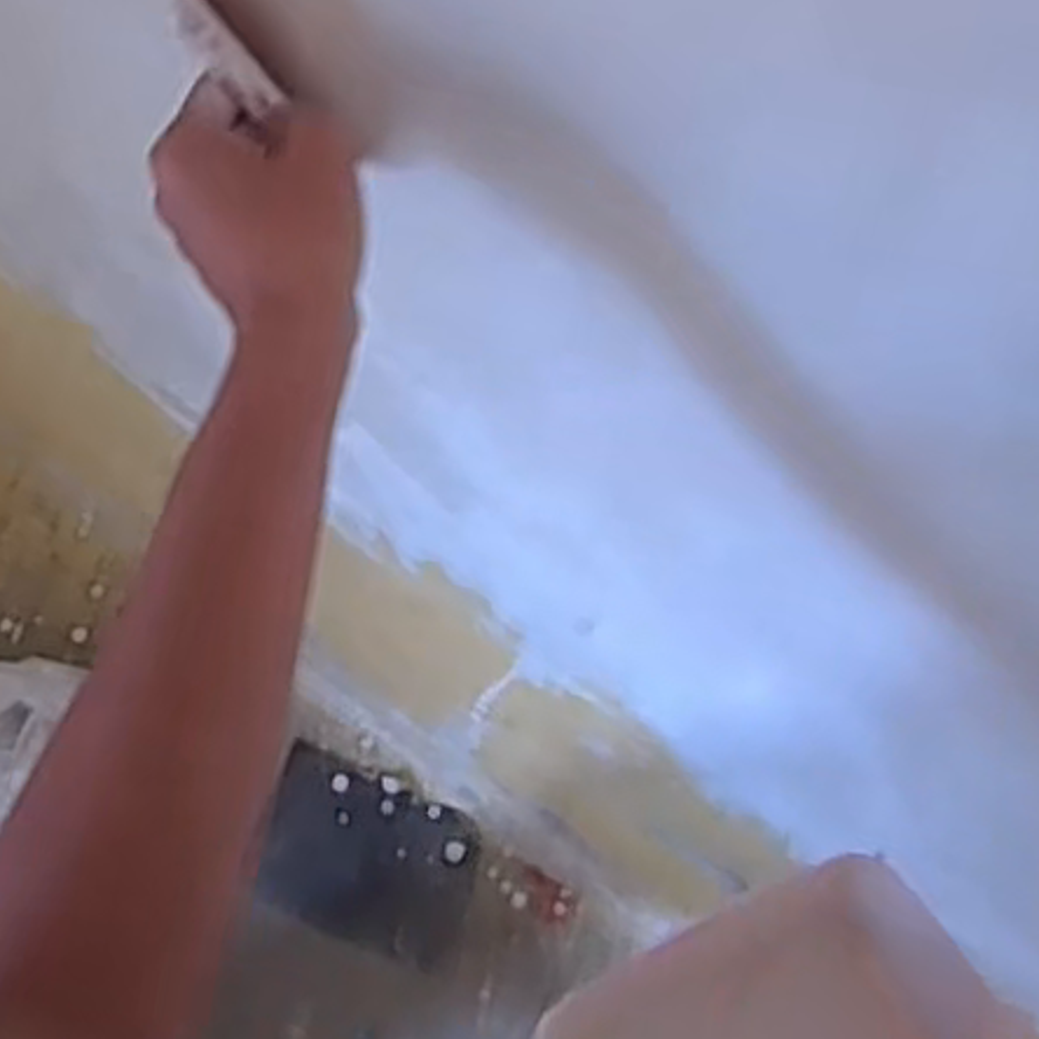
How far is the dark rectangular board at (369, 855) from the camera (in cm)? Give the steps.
Opposite edges: (269, 821), (473, 896)
True size ~ 22.0 cm
Apparent size = sqrt((473 - 269)**2 + (896 - 821)**2) = 217 px
Focal length ~ 1480 px
Depth = focal length * true size / apparent size = 1480 * 22.0 / 217 = 150.0 cm
